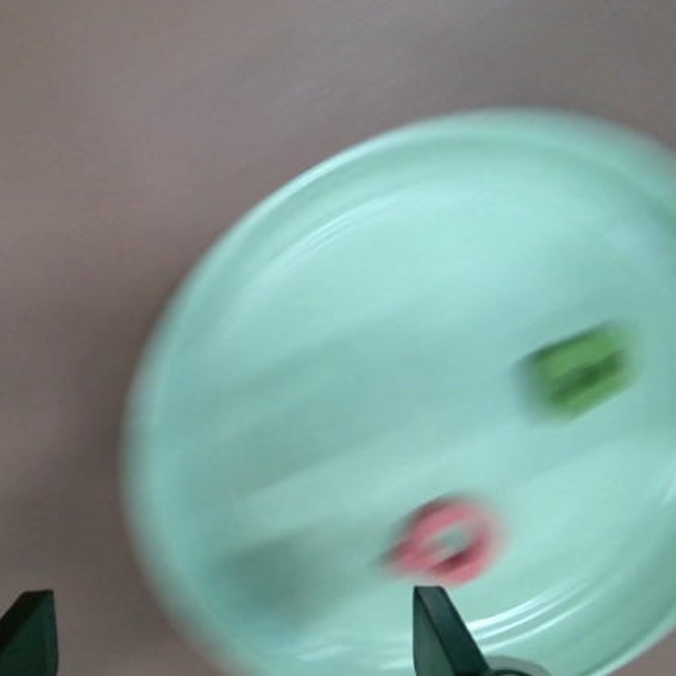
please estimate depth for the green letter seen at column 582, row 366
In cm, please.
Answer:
19.8cm
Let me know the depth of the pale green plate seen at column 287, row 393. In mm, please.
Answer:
198mm
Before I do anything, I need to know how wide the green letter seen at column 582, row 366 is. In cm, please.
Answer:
3.2cm
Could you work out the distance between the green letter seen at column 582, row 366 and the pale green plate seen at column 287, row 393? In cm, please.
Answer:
9.8cm
